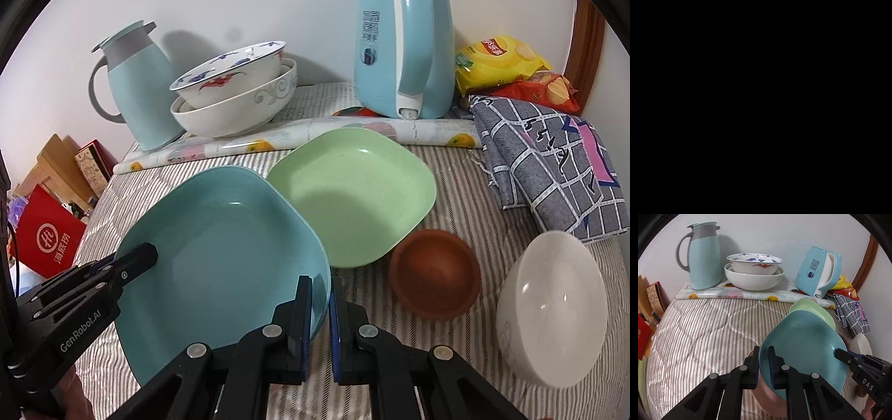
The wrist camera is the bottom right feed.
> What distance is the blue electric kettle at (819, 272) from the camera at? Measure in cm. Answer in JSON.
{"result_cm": 26.7}
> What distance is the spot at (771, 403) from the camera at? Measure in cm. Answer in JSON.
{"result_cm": 12.2}
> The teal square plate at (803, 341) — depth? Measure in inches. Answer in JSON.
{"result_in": 6.2}
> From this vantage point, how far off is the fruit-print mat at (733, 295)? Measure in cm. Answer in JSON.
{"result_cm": 25.9}
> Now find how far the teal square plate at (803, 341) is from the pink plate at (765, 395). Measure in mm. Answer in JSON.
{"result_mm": 113}
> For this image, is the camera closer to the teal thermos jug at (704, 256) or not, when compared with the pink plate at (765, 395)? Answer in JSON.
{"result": false}
